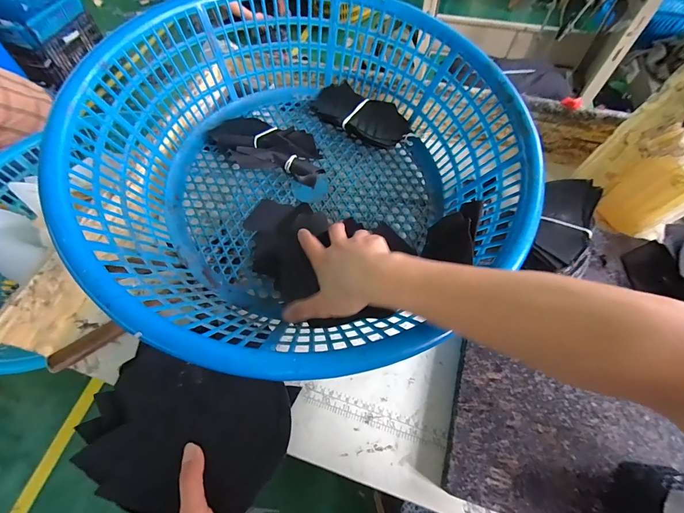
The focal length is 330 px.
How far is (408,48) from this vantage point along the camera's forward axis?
49.8 cm

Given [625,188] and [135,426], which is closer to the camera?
[135,426]

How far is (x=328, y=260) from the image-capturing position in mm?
352

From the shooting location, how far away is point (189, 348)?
271 millimetres

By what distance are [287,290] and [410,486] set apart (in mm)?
246

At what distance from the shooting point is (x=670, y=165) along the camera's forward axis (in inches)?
14.84

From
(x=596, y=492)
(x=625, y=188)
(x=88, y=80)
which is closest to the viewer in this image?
(x=596, y=492)

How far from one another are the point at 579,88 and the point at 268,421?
188.3 centimetres

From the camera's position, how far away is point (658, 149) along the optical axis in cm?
38.4

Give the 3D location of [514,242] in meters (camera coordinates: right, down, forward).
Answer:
(0.173, -0.014, 0.331)

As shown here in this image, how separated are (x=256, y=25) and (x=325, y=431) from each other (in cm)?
56.1

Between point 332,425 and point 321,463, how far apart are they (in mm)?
38

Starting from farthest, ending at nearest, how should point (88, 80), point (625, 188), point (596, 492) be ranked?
point (625, 188)
point (88, 80)
point (596, 492)

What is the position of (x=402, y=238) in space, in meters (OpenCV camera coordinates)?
(0.086, -0.026, 0.471)

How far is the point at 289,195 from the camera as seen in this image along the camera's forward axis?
1.577 feet

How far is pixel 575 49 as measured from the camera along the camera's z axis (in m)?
1.442

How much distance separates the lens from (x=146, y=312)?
0.919 feet

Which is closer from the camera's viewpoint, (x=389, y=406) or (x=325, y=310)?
(x=325, y=310)

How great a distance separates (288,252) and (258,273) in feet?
0.156

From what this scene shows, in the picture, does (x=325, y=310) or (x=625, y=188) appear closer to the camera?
(x=325, y=310)

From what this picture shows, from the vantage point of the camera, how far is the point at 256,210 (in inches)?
18.45

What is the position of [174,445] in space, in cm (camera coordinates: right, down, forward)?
(-16.2, 18.3, 31.7)

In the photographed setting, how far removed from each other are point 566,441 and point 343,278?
0.281 m
